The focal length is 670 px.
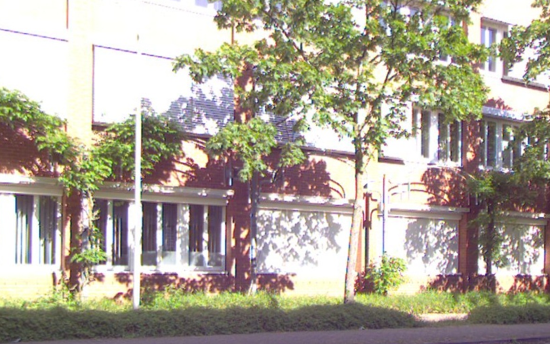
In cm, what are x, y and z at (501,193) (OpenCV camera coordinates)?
(783, 71, 2323)

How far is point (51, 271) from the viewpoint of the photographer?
16.4 meters

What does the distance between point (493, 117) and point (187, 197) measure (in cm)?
1277

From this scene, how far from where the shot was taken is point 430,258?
23225 mm

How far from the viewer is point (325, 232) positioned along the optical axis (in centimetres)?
2103

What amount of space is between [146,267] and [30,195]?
11.2 ft

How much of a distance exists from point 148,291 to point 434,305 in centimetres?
932

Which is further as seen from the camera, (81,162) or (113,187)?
(113,187)

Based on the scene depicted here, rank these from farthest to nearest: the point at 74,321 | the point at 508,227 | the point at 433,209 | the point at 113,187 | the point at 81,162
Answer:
1. the point at 508,227
2. the point at 433,209
3. the point at 113,187
4. the point at 81,162
5. the point at 74,321

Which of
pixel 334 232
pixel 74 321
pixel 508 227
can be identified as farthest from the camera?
pixel 508 227

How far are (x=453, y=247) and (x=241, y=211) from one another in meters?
8.78

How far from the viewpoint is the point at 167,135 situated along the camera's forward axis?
690 inches

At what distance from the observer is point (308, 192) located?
20272 millimetres

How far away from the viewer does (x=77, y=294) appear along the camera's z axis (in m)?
15.6

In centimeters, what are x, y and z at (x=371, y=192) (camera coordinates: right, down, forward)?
(313, 66, 2167)

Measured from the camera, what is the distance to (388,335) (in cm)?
1200

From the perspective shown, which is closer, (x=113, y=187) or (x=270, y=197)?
(x=113, y=187)

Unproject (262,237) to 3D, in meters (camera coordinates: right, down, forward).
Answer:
(-0.39, 1.89, 19.81)

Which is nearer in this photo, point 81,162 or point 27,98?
point 27,98

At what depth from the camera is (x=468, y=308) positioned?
1759cm

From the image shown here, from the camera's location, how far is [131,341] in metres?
10.6

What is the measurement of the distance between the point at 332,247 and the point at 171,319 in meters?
9.42

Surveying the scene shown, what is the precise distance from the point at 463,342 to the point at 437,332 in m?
0.68
